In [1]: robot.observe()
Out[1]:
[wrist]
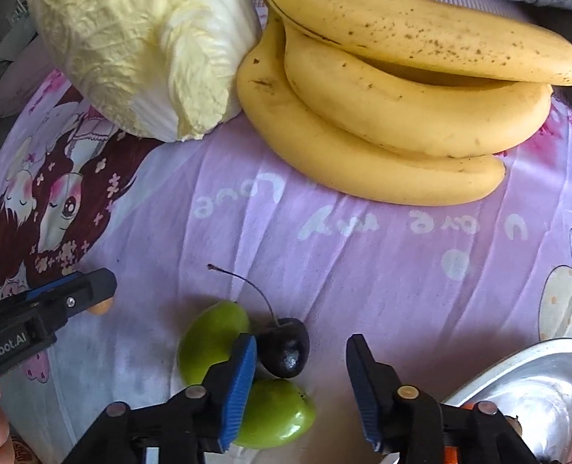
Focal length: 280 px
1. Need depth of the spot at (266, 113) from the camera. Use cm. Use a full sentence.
The spot at (266, 113) appears at a camera distance of 13.5 centimeters.
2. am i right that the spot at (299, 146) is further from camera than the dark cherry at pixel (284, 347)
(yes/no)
Yes
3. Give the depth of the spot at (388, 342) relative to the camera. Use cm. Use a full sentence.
By my estimate, the spot at (388, 342) is 12.8 centimeters from the camera.
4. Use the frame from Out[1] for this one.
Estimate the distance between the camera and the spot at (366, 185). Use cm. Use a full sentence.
The camera is separated from the spot at (366, 185) by 14.2 centimeters.
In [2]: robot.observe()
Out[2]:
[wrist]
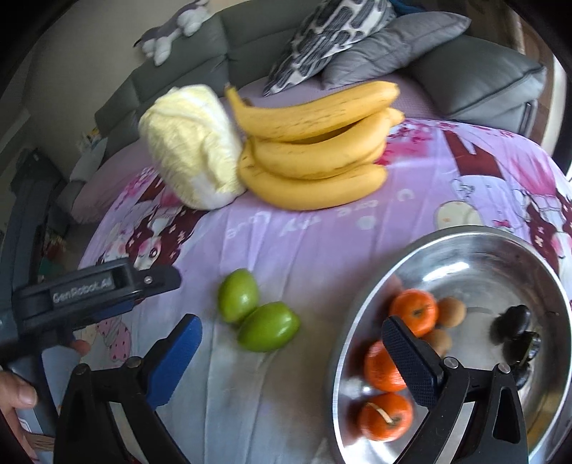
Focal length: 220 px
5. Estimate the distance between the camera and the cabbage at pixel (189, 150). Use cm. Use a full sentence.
The cabbage at pixel (189, 150) lies at roughly 18.4 centimeters from the camera.
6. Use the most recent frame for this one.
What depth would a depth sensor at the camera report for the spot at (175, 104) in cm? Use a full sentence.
In camera coordinates, the spot at (175, 104) has a depth of 15.1 centimeters.
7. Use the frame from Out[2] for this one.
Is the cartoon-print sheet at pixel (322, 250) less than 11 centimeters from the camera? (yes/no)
No
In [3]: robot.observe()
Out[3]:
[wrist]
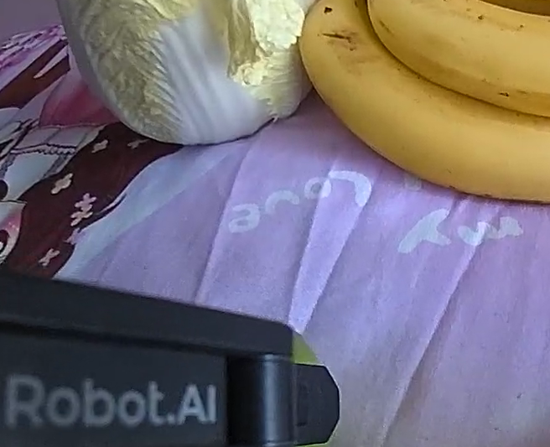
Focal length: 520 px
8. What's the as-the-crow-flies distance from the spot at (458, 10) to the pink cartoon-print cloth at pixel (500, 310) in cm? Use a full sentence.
The estimated distance from the pink cartoon-print cloth at pixel (500, 310) to the spot at (458, 10) is 10.5 centimeters.
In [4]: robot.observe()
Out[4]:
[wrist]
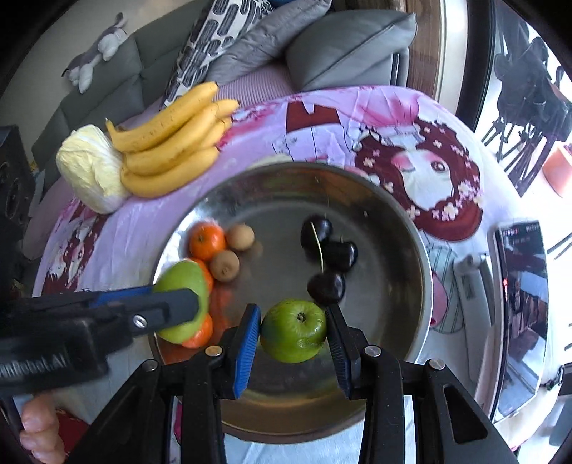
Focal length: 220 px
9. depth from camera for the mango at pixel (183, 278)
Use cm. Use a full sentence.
By my estimate, the mango at pixel (183, 278) is 11.9 centimeters from the camera.
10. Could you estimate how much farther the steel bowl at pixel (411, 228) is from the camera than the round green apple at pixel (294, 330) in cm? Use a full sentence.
Taking the round green apple at pixel (294, 330) as the reference, the steel bowl at pixel (411, 228) is farther away by 4.2 centimeters.
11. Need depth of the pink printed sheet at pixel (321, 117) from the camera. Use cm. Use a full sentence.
The picture puts the pink printed sheet at pixel (321, 117) at a depth of 28.4 centimeters.
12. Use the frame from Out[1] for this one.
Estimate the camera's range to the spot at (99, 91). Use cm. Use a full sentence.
The picture puts the spot at (99, 91) at a depth of 9.8 centimeters.
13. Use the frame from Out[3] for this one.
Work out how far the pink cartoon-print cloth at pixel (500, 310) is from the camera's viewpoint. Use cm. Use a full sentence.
Looking through the camera, the pink cartoon-print cloth at pixel (500, 310) is about 14.8 centimeters away.
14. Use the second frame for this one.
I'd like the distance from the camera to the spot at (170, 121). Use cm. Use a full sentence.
The z-distance from the camera to the spot at (170, 121) is 15.8 centimeters.
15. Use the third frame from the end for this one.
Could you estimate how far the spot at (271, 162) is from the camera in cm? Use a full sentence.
The camera is separated from the spot at (271, 162) by 21.3 centimeters.
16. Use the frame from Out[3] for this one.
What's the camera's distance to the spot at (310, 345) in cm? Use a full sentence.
Looking through the camera, the spot at (310, 345) is about 15.8 centimeters away.
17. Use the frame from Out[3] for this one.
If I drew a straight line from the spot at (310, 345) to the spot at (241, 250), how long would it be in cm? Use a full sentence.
The segment joining the spot at (310, 345) and the spot at (241, 250) has a length of 4.9 centimeters.
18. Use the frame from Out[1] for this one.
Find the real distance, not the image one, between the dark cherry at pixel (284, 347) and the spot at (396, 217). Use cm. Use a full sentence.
The segment joining the dark cherry at pixel (284, 347) and the spot at (396, 217) has a length of 9.4 centimeters.
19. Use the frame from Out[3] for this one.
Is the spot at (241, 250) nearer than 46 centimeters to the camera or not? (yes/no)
Yes
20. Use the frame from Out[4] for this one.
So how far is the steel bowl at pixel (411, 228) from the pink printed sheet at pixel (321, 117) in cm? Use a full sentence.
A string stretched from the steel bowl at pixel (411, 228) to the pink printed sheet at pixel (321, 117) would measure 23.6 centimeters.
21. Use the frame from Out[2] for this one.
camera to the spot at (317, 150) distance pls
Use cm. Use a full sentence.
The camera is separated from the spot at (317, 150) by 20.0 centimeters.
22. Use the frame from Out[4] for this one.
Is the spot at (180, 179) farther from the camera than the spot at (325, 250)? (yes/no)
Yes
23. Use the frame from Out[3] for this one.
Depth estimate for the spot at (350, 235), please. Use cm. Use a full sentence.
From the lens, the spot at (350, 235) is about 18.4 centimeters away.
